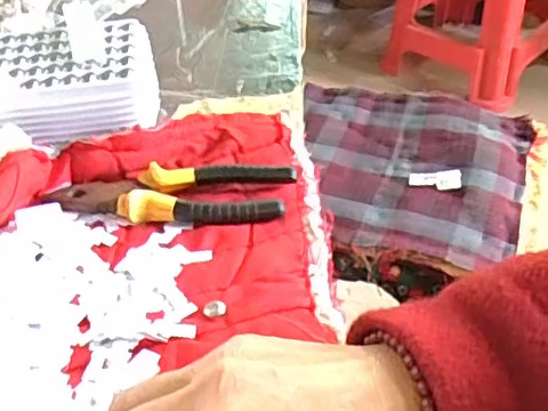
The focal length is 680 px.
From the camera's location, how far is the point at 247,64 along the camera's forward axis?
0.552 metres

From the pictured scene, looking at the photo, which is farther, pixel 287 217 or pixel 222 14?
pixel 222 14

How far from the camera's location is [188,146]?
44.9 cm

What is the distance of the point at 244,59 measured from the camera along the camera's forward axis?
0.559 metres

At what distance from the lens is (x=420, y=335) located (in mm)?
247

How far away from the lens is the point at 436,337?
24.8cm

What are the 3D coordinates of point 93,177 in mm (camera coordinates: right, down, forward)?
(-114, -18, 430)

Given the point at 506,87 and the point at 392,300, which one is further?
the point at 506,87

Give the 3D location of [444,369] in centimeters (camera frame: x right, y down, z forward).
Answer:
(5.9, 5.6, 23.5)

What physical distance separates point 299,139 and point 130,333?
0.606ft

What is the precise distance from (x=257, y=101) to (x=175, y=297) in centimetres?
20.7

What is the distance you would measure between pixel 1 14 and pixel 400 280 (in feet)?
1.516

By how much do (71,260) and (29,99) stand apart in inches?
4.19

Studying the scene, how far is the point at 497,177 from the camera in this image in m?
0.771

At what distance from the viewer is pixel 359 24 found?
216.7 cm

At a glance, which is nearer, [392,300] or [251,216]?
[251,216]

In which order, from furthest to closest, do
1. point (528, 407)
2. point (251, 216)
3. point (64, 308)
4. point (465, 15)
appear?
point (465, 15)
point (251, 216)
point (64, 308)
point (528, 407)

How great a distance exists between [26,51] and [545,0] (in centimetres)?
175.2

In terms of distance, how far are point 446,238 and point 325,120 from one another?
9.81 inches

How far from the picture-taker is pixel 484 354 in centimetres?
24.5

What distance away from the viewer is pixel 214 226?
39.7 cm

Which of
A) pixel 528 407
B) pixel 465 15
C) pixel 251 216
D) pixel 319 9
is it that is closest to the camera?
pixel 528 407

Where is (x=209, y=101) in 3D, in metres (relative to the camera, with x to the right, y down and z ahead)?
(-0.049, -0.079, 0.515)
